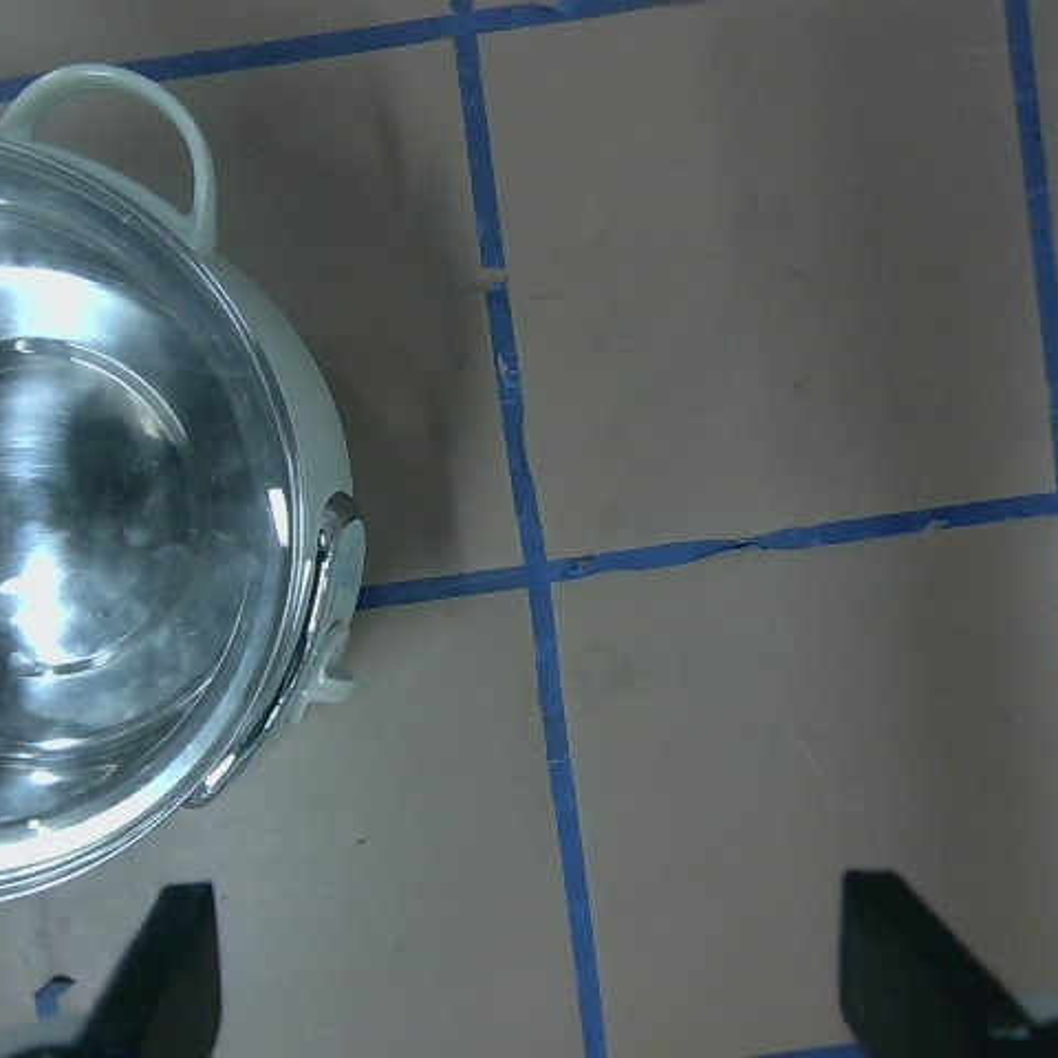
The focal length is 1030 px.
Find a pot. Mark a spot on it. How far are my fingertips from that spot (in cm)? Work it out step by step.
Where the fingertips would meet: at (520, 898), depth ≈ 16.0 cm
Pot: at (51, 530), depth ≈ 35.3 cm
Ahead = object depth - fingertip depth = 35.3 - 16.0 = 19.3 cm
Right of the fingertips ≈ -14.7 cm
Down from the fingertips ≈ -5.7 cm
Straight-line distance = sqrt(ahead^2 + right^2 + down^2) = sqrt(19.3^2 + (-14.7)^2 + (-5.7)^2) = 24.9 cm
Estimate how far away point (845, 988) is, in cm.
14.4
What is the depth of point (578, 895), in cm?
46.0
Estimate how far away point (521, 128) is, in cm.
43.8
